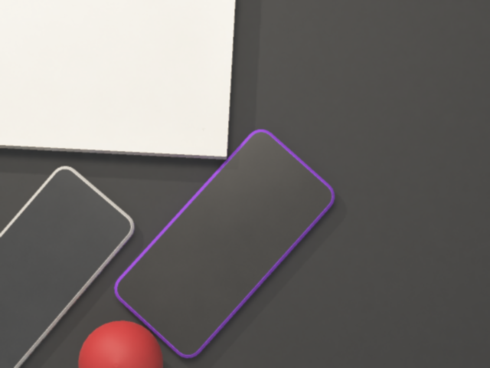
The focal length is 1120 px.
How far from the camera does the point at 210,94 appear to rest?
805 mm

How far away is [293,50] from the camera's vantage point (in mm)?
811

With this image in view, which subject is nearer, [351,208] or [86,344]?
[86,344]

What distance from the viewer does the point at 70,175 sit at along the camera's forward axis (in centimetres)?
79.3

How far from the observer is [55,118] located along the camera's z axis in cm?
80.3

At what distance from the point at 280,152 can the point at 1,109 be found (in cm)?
20.2

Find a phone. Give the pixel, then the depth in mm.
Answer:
(224,243), 788 mm

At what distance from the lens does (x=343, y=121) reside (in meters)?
0.81

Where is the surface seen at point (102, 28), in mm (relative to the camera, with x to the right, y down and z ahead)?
(-102, -112, 811)

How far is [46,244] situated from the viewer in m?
0.79

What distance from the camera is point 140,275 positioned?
785mm

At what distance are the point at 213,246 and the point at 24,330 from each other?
14.3 cm

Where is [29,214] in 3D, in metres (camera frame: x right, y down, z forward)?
(-0.152, 0.021, 0.790)

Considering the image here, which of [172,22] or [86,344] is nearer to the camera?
[86,344]

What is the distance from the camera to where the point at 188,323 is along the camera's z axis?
0.78 metres

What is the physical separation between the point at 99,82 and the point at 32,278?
14.7cm

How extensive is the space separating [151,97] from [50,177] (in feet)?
0.30
